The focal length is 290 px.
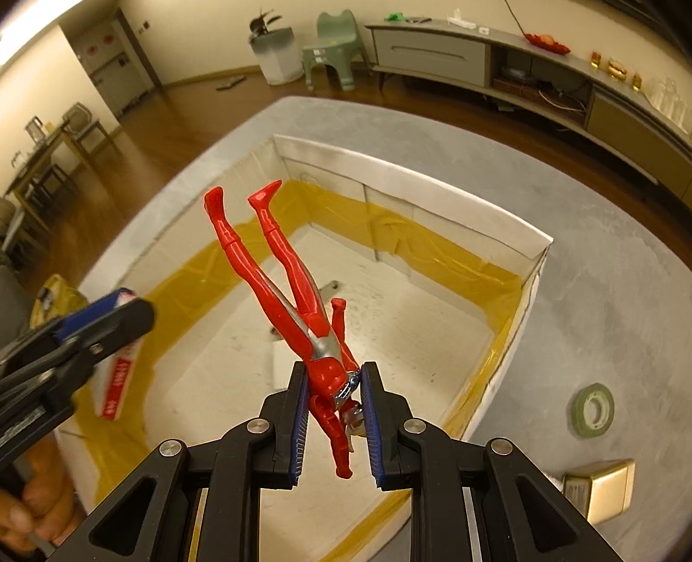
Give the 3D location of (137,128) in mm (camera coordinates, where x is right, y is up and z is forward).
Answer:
(-2416, 1842, 2415)

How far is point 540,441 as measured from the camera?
0.168 meters

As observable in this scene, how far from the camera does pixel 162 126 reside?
209.4 cm

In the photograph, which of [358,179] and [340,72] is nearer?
[358,179]

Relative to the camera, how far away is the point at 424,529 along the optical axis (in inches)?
1.51

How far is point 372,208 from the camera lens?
21.5cm

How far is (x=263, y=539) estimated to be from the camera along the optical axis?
163 millimetres

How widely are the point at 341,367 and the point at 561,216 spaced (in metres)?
0.329

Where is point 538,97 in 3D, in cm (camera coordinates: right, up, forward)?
(87.7, 83.3, 89.7)

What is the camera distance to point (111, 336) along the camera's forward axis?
11.5 cm

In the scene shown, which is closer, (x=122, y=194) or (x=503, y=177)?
(x=503, y=177)

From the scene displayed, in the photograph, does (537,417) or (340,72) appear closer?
(537,417)

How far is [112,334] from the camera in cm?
11.6

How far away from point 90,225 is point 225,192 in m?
2.209

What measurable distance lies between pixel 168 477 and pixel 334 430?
0.069 m

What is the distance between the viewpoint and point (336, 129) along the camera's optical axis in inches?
16.64

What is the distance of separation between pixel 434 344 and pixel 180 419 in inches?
9.73
